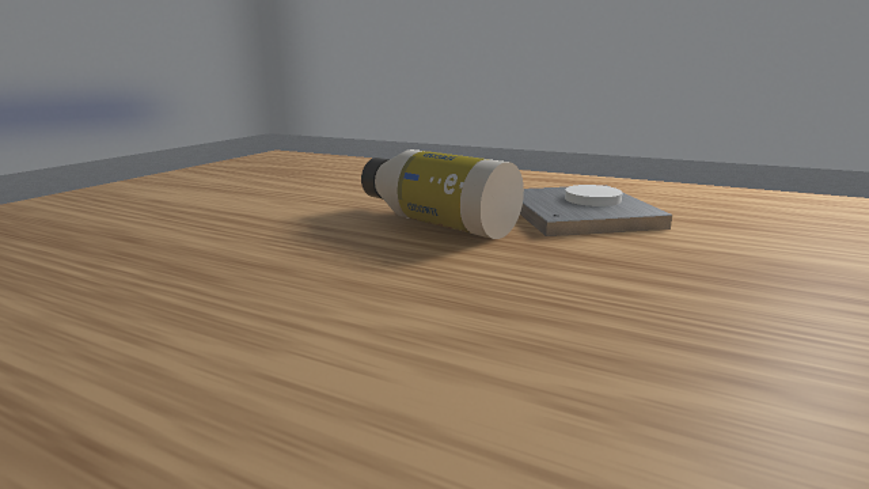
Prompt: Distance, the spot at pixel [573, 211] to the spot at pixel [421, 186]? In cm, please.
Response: 10 cm.

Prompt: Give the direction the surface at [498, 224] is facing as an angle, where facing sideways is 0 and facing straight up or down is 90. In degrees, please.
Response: 0°.

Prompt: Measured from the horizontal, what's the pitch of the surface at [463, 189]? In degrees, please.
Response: 67°.

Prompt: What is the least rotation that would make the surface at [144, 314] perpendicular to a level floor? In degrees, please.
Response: 90°.

